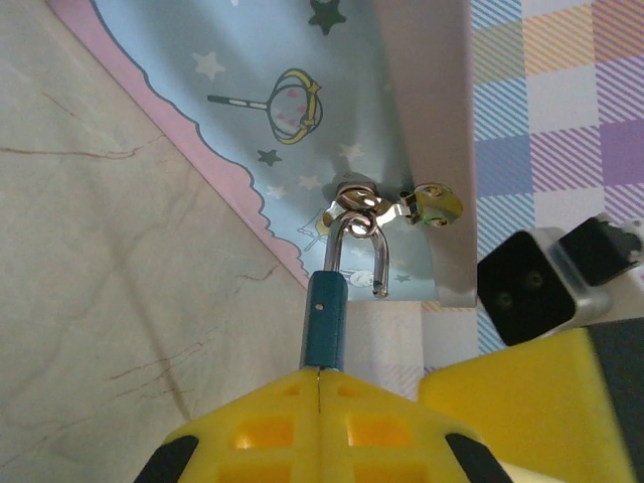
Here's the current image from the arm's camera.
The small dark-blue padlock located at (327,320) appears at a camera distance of 9.5cm.
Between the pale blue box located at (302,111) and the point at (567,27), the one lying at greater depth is the point at (567,27).
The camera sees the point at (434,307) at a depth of 63.3cm.
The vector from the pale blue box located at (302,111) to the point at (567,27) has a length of 67.8cm.
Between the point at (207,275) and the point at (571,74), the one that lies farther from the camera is the point at (571,74).
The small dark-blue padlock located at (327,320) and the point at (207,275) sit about 4.3cm from each other.
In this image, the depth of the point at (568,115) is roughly 57.1cm.
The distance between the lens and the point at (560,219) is 57.2cm.
